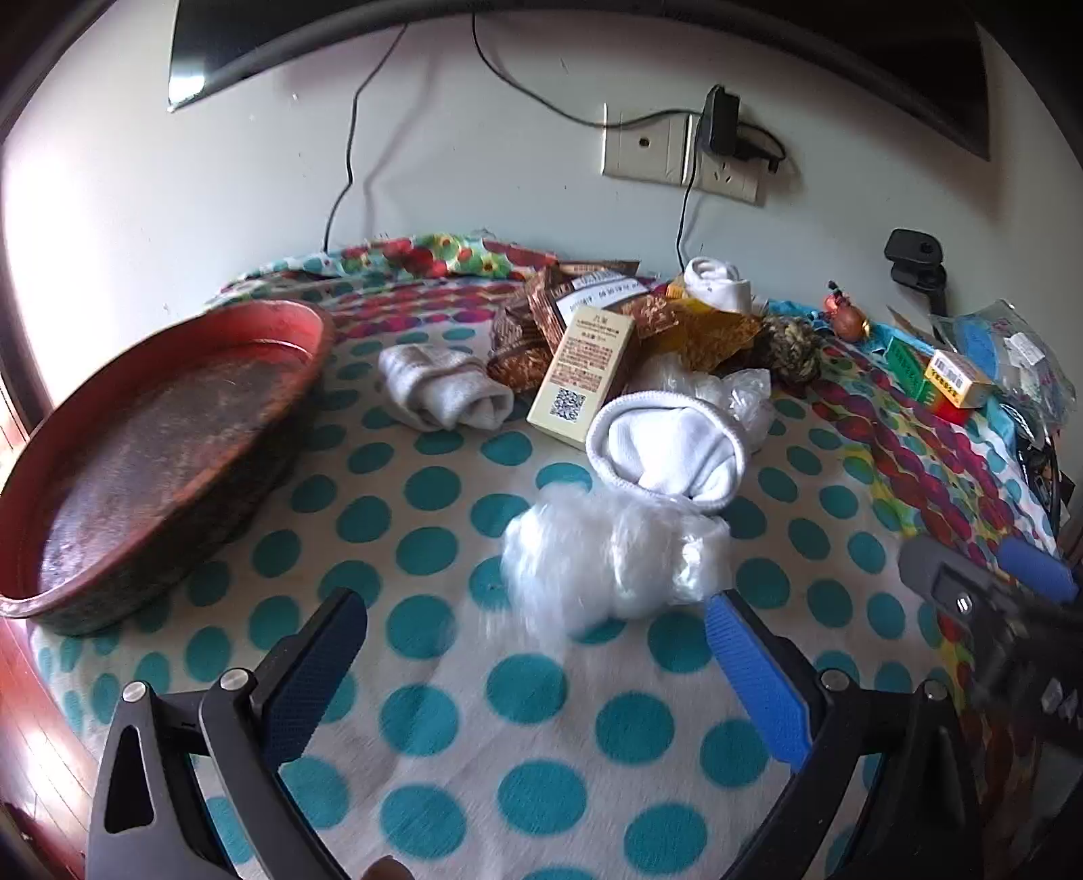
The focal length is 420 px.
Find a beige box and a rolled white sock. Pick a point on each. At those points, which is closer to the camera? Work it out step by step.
Beige box: at (581, 375), depth ≈ 17.9 cm
Rolled white sock: at (665, 453), depth ≈ 14.5 cm
Comparison: 14.5 < 17.9
Closer to the camera: rolled white sock
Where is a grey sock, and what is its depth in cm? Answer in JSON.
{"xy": [443, 385], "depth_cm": 19.2}
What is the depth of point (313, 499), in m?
0.172
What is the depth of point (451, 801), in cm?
8.8
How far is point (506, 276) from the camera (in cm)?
39.3
